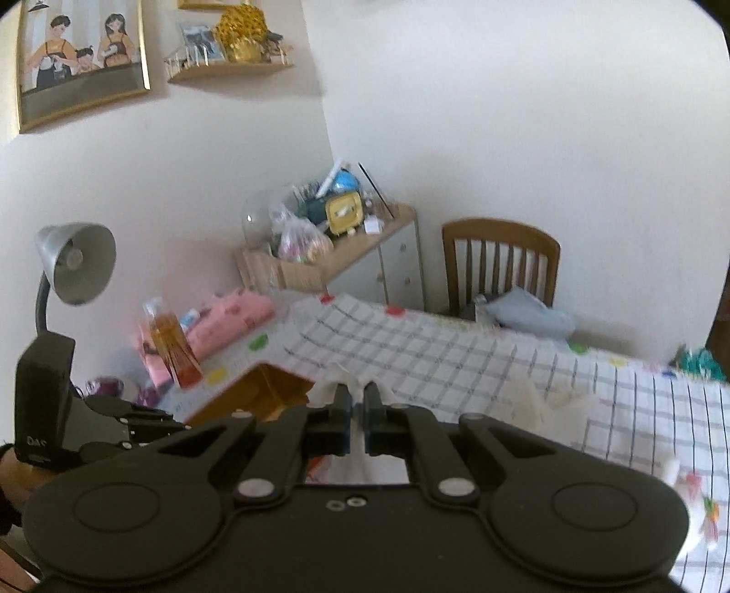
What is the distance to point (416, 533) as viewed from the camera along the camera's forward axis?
0.045 metres

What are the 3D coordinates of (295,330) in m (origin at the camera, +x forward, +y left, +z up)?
(0.732, 0.138, -0.039)

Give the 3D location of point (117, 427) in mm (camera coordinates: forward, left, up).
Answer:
(203, 187, -89)

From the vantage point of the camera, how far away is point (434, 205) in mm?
1230

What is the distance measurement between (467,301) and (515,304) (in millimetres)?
289

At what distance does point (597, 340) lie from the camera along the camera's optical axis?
43.09 inches

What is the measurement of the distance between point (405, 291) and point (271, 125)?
0.794m

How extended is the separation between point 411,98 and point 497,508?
129.3 centimetres

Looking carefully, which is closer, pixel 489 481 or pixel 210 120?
pixel 489 481

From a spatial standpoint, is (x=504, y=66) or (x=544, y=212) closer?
(x=504, y=66)

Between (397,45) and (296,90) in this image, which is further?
(296,90)

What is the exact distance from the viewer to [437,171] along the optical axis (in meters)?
1.151

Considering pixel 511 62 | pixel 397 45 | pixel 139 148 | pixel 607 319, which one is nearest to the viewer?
pixel 139 148

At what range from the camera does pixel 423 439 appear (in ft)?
0.253

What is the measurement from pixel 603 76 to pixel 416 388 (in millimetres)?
1082

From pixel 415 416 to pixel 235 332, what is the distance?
716 mm

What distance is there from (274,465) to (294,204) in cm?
105.3

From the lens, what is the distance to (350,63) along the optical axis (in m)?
1.074

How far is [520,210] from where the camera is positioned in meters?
1.052

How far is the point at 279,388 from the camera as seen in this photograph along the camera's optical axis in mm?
556

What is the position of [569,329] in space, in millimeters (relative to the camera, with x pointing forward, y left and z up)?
(924, -665, -54)

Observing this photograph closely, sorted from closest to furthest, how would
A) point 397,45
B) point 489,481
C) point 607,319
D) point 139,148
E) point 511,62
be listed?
point 489,481 < point 139,148 < point 511,62 < point 397,45 < point 607,319

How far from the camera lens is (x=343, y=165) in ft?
4.323
